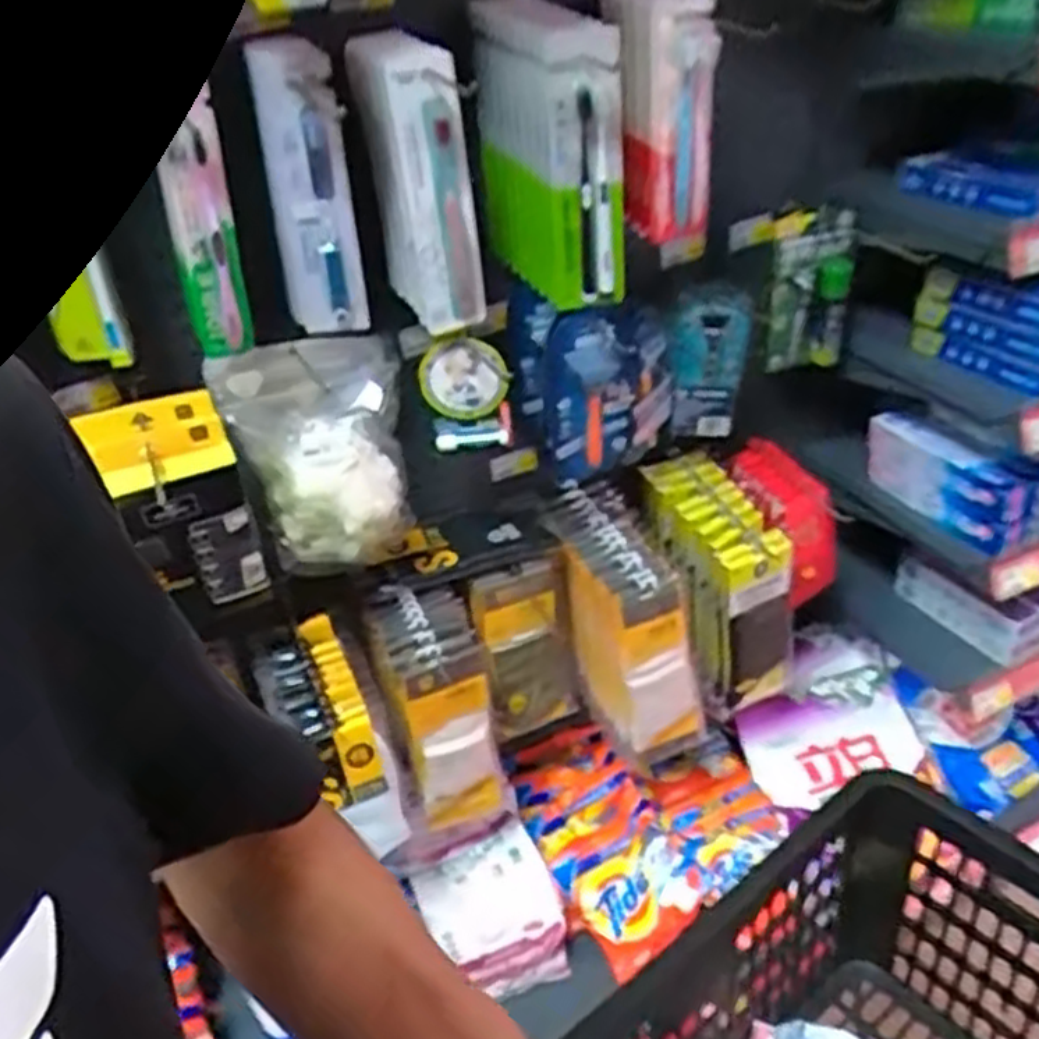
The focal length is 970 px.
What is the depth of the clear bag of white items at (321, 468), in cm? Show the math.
Endpoints: (309, 338), (309, 572)
True span ≈ 23.3 cm
Apparent span = 572 − 338 = 234 px
Distance = focal length × true span ÷ apparent span = 970 × 23.3 ÷ 234 = 96.6 cm
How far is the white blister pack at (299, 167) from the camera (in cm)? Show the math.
Endpoints: (285, 35), (338, 332)
True span ≈ 27.3 cm
Apparent span = √((338 − 285)² + (332 − 35)²) = 302 px
Distance = focal length × true span ÷ apparent span = 970 × 27.3 ÷ 302 = 87.7 cm
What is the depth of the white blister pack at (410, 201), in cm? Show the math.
Endpoints: (390, 30), (454, 332)
True span ≈ 28.5 cm
Apparent span = √((454 − 390)² + (332 − 30)²) = 309 px
Distance = focal length × true span ÷ apparent span = 970 × 28.5 ÷ 309 = 89.5 cm
